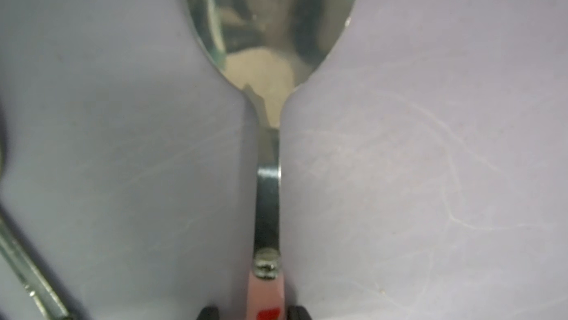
From the jaws, how far left or right is the pink-handled spoon in inches? Tell me briefly. Something like 0.3 inches to the right.
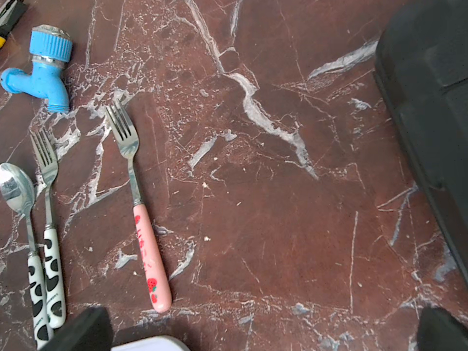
From the jaws, how far left or right is the fork at (118, 118) in inches? Tell me briefly. Something like 5.6 inches to the left.
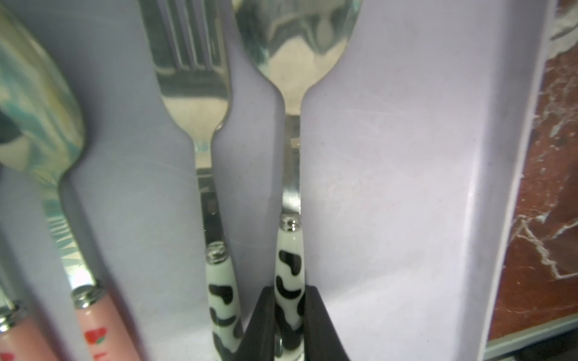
From the jaws, how far left or right is the pink-handled spoon at (49, 140) in inches? Tell me briefly. Something like 3.0 inches to the left.
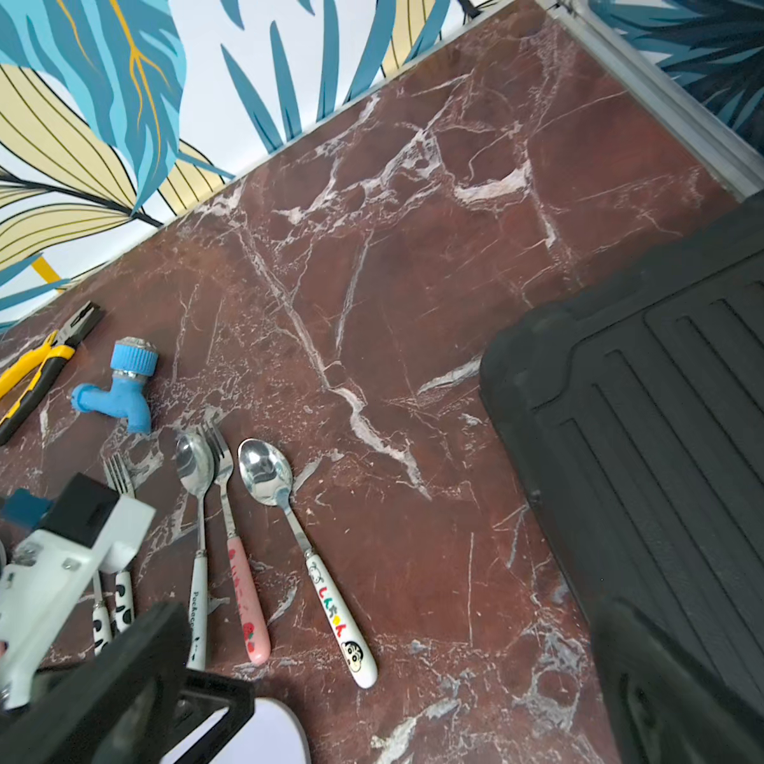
From the jaws, how far left or right is the white-handled spoon at (263, 463) in inches? Tell me briefly. Something like 3.8 inches to the left.
